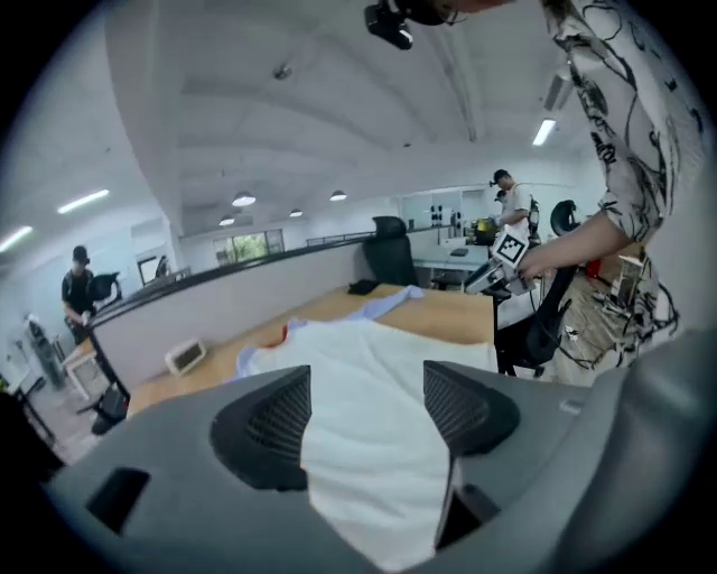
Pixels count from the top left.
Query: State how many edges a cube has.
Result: 12 edges
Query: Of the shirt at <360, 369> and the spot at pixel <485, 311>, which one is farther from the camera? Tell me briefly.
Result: The farther one is the spot at pixel <485, 311>.
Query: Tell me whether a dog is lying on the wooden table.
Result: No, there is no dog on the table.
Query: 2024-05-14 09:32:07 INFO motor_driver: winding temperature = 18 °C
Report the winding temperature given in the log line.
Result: The winding temperature is 18 °C.
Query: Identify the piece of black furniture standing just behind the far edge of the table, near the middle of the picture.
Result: It is a black office chair.
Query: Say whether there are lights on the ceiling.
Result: Yes, there are lights on the ceiling.
